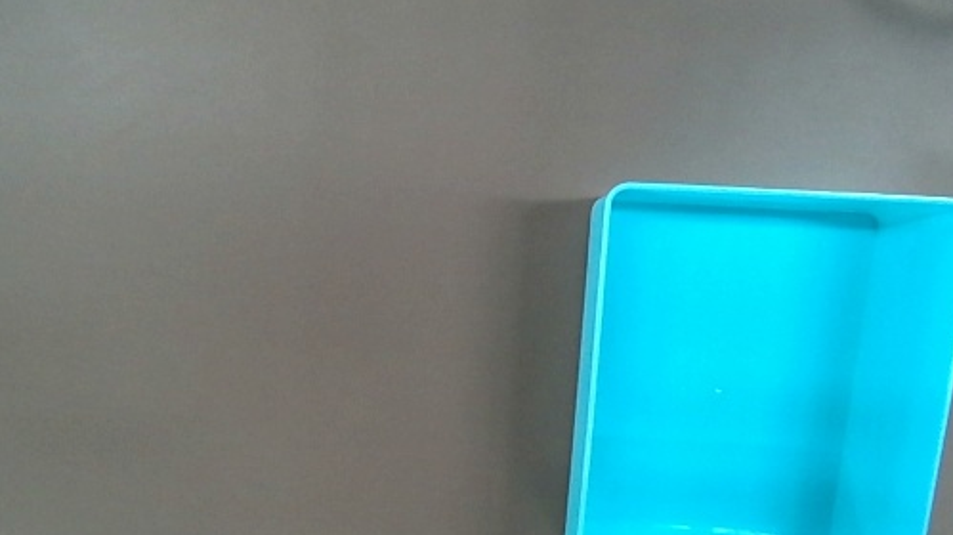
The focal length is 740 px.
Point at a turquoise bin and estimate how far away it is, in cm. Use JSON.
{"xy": [772, 333], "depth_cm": 58.5}
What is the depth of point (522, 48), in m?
0.55
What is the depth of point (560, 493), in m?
0.61
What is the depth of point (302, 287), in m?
0.59
